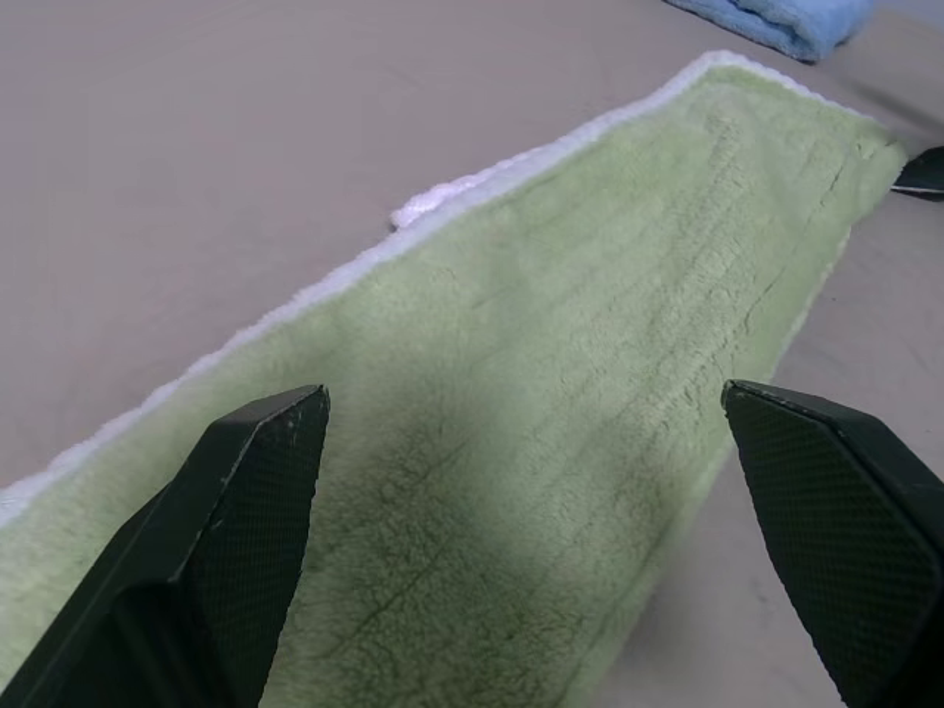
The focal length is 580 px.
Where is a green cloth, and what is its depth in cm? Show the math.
Location: (561, 412)
Edge pixels: (349, 262), (610, 662)
Size in the image = √((610 − 349)² + (662 − 262)²) = 478 px
Real size ≈ 10.5 cm
Distance from the camera = focal length × real size / size in the image = 580 × 10.5 / 478 = 12.7 cm
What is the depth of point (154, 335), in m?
0.151
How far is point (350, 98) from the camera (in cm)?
24.9
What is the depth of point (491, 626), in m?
0.104
